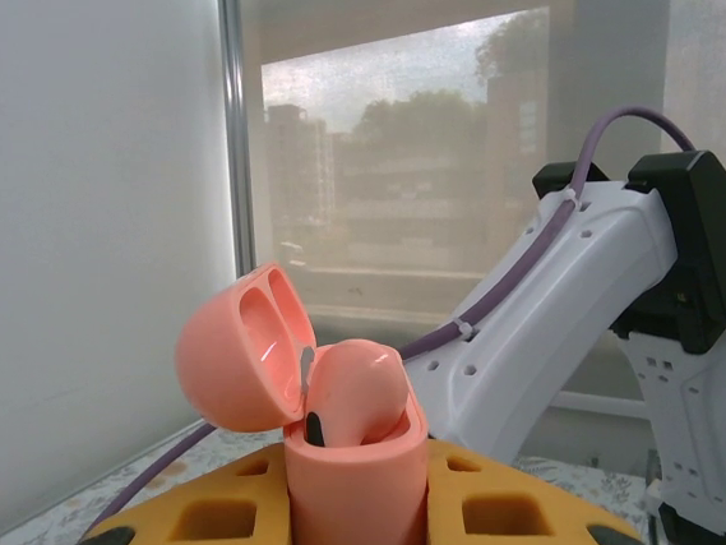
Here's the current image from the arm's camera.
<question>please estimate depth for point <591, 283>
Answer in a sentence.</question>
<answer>The range from the camera to point <591, 283> is 24.3 centimeters.</answer>
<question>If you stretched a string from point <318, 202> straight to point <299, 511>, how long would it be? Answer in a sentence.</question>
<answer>The segment joining point <318, 202> and point <299, 511> has a length of 93.5 centimeters.</answer>
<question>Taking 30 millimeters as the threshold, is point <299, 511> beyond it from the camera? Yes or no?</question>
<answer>Yes</answer>
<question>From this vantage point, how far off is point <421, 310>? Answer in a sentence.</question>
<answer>The camera sees point <421, 310> at a depth of 93.7 centimeters.</answer>
